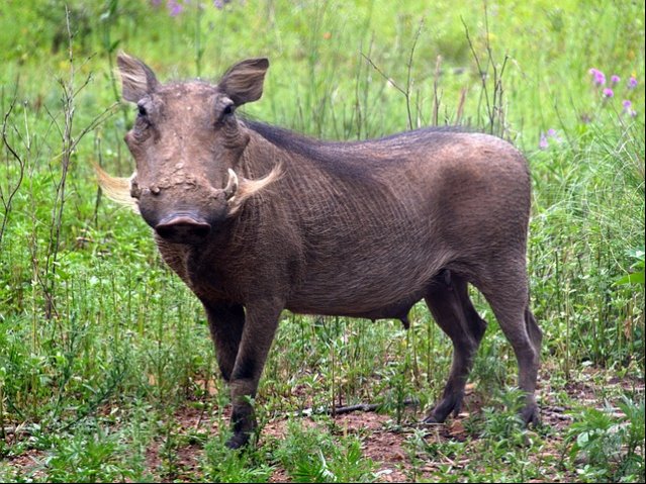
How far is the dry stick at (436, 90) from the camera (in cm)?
1133.2
